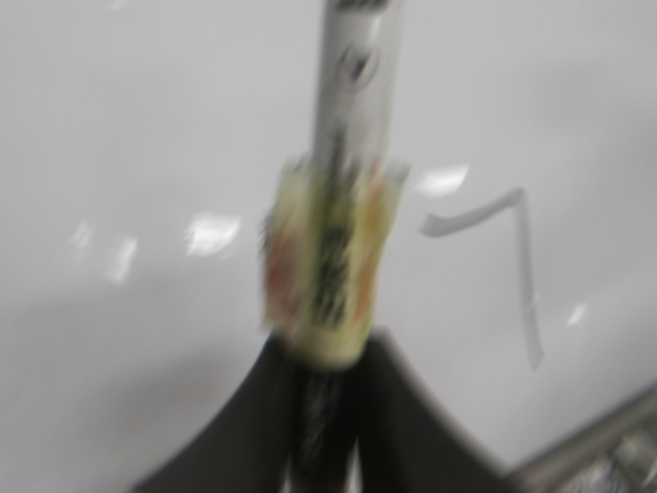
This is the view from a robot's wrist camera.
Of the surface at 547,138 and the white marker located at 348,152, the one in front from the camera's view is the white marker located at 348,152.
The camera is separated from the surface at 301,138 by 0.215 m.
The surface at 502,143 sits 0.267 m from the camera.
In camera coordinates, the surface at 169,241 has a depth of 0.194 m.
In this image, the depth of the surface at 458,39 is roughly 0.249 m.
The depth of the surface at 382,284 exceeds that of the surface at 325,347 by 0.141 m.
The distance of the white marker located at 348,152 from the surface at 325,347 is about 0.037 m.
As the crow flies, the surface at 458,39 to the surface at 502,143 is 0.057 m.
